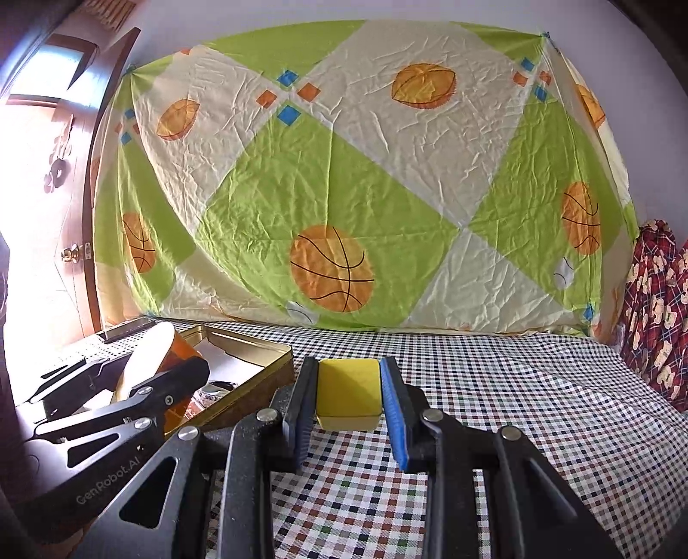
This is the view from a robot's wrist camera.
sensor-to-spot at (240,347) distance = 37.2 cm
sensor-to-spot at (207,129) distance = 42.9 cm
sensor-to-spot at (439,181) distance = 41.4 cm
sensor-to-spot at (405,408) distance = 8.0 cm
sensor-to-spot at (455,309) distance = 46.2 cm
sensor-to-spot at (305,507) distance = 15.0 cm
